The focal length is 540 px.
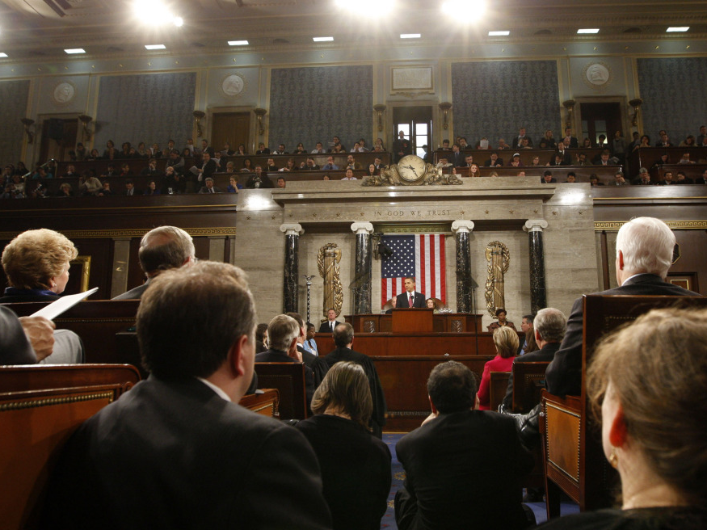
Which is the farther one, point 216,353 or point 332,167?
point 332,167

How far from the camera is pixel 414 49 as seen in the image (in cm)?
1421

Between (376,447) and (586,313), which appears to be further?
(376,447)

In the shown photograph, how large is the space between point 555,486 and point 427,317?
4.46 meters

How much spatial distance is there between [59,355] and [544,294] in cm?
887

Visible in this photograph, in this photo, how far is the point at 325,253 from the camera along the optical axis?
10.4 meters

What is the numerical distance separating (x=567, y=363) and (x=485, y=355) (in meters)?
4.53

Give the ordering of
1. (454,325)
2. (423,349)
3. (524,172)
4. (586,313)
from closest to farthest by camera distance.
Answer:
1. (586,313)
2. (423,349)
3. (454,325)
4. (524,172)

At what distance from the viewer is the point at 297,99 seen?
14408 mm

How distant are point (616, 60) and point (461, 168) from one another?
6156mm

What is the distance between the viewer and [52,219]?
11241mm

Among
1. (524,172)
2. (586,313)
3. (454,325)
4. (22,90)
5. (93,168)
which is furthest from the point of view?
(22,90)

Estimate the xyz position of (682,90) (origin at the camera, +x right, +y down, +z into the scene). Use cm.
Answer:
(830, -441, 1304)

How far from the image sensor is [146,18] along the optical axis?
46.3 feet

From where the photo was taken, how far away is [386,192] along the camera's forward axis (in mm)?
9871

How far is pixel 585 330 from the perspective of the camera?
166 centimetres

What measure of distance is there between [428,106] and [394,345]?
354 inches

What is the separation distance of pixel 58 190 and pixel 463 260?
9108 mm

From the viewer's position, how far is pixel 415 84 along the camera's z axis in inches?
550

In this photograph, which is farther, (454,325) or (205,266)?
(454,325)

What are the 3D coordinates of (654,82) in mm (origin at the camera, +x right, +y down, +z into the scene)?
(7685, -4645, 13222)

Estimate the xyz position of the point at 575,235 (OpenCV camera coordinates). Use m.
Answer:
(4.10, -0.54, 9.66)

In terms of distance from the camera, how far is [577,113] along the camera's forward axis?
43.4ft
